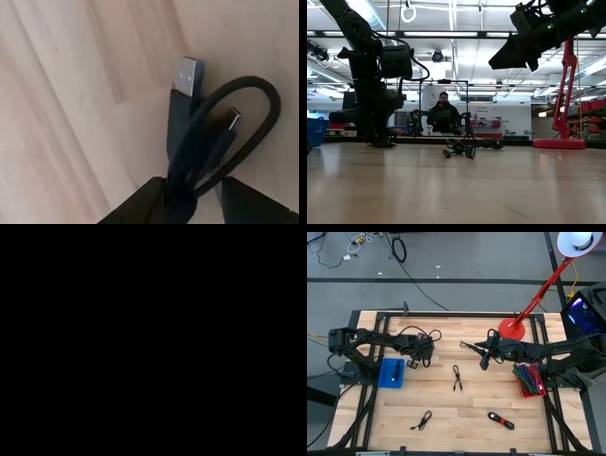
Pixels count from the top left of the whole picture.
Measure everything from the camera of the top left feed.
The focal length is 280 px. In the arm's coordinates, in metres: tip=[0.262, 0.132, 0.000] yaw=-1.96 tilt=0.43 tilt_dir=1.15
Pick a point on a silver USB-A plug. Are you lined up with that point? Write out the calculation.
Silver USB-A plug: pixel (190, 72)
Where the gripper would land: (195, 190)
Gap right in the image ≈ -0.003 m
Gap up in the image ≈ 0.045 m
Image right, in the arm's axes = (cos(yaw), sin(yaw)) = (cos(-1.96), sin(-1.96)) = (-0.379, -0.925)
Image up, in the arm's axes = (-sin(yaw), cos(yaw)) = (0.925, -0.379)
Move = gap right × image right + gap up × image up = -0.003 × (-0.379, -0.925) + 0.045 × (0.925, -0.379) = (0.043, -0.014) m
Goal = tip + move = (0.262, 0.132) + (0.043, -0.014) = (0.305, 0.118) m
Distance to move = √(0.043² + (-0.014)²) = 0.045 m
Lined up (within 0.02 m)? 0.045 ≥ 0.02, so no
